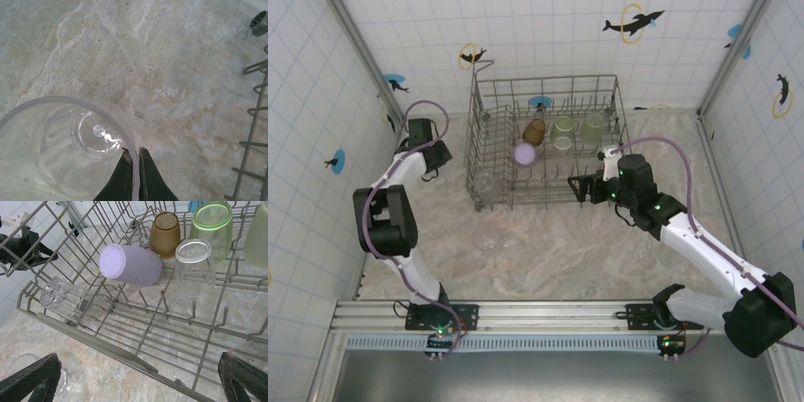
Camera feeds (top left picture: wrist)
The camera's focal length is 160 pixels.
whether the point at (27, 28) is farther from the viewer than the point at (224, 61)
Nope

whether the point at (215, 157) is farther from the viewer than the point at (210, 13)
Nope

whether the point at (131, 168) is farther from the viewer than the point at (111, 9)
Nope

Any idea how far the point at (27, 28) is from the point at (224, 61) (metres)? Number only.
0.266

how far away is the point at (215, 157) from the point at (210, 13)
(in metres) Number only.
0.211

Where along the depth axis is the point at (199, 16), counting from the camera (metres)? Number only.
0.245

how far is it the point at (199, 16) to the point at (111, 9)
(in metres) Number only.
0.133

